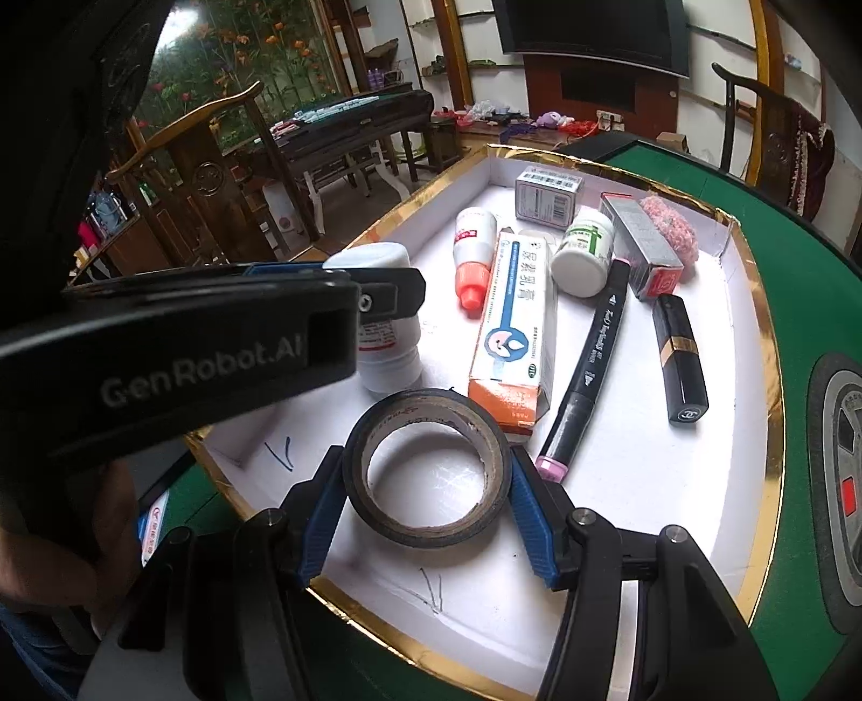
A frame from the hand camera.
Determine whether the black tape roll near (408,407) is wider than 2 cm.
yes
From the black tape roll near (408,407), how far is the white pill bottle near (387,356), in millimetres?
Estimated: 27 mm.
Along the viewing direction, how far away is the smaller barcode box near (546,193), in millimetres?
It's about 202 mm away.
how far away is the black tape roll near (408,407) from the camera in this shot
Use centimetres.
The depth is 12.1 cm.
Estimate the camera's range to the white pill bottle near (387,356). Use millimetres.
Maybe 137 mm.
